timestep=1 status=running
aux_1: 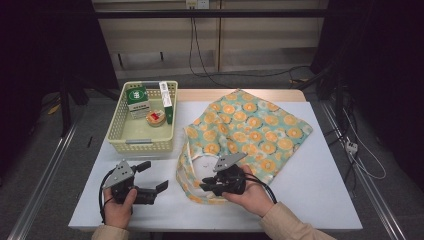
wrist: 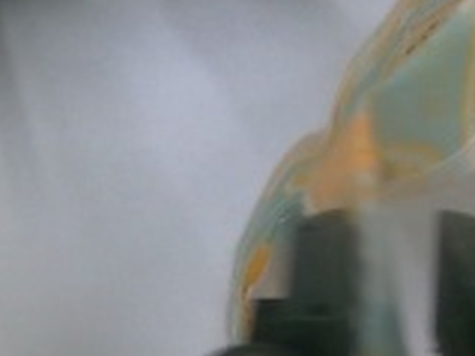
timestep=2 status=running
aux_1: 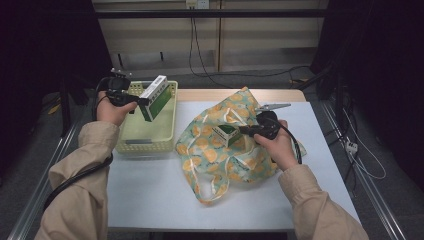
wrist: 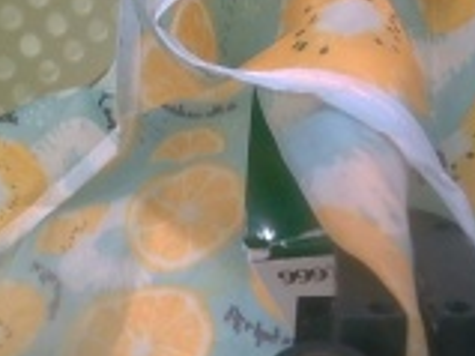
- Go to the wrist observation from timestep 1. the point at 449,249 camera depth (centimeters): 8.9
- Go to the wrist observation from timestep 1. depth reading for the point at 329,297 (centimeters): 8.0
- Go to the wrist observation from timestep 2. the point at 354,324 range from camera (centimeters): 7.9
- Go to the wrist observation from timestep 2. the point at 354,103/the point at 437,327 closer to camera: point at 437,327
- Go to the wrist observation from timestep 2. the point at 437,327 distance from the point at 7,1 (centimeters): 24.9
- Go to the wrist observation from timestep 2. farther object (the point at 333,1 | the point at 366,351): point at 333,1
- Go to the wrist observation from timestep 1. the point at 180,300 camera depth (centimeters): 17.0
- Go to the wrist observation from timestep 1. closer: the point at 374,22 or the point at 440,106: point at 440,106
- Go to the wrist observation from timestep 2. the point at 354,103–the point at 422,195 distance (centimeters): 2.1
